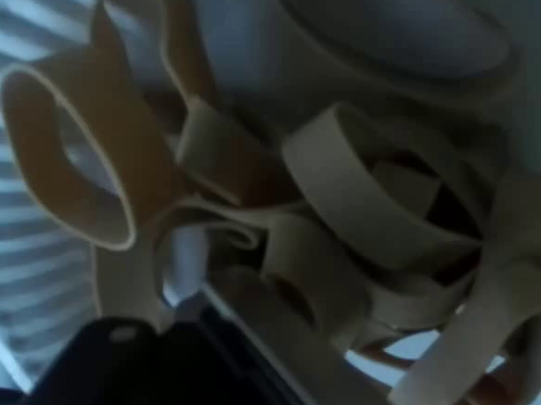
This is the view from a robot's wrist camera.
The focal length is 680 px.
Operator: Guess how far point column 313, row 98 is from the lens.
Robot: Approx. 0.140 m.
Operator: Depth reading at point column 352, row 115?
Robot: Approx. 0.126 m.
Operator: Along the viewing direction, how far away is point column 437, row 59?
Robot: Approx. 0.134 m.
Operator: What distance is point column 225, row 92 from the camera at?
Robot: Approx. 0.141 m.
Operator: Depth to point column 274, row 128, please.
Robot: Approx. 0.138 m.
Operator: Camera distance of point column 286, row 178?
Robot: Approx. 0.133 m.
